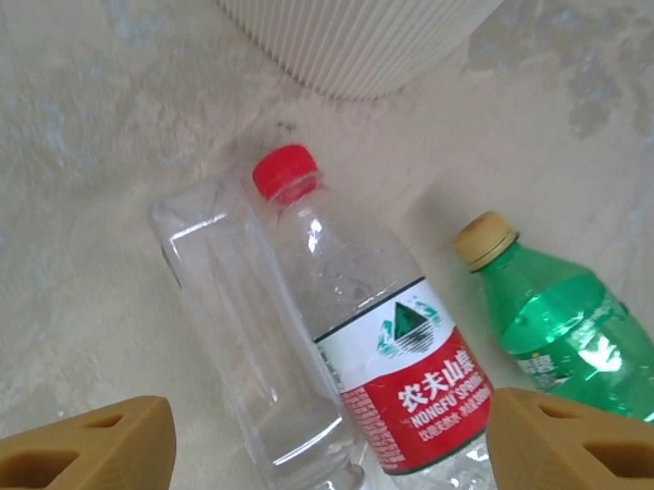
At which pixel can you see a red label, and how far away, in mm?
(397, 357), 201 mm

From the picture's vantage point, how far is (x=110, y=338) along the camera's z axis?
9.26 inches

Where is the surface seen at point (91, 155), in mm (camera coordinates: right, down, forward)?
(-121, -46, 249)

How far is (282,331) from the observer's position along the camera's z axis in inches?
10.07

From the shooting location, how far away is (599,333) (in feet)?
0.76

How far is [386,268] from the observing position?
0.718ft

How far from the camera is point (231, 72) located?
0.28 m

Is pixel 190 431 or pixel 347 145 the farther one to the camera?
pixel 347 145

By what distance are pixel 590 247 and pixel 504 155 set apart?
0.263 feet

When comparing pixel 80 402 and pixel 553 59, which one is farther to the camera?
pixel 553 59

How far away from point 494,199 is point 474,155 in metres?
0.03

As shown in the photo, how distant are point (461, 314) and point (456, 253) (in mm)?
40

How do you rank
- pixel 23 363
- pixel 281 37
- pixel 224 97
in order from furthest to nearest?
1. pixel 224 97
2. pixel 281 37
3. pixel 23 363

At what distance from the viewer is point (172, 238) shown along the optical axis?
248 millimetres

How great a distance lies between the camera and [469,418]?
20.1 cm

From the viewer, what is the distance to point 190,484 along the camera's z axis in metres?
0.23

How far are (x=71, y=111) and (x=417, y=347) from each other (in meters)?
0.21

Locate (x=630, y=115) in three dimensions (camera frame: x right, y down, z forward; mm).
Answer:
(213, -91, 341)
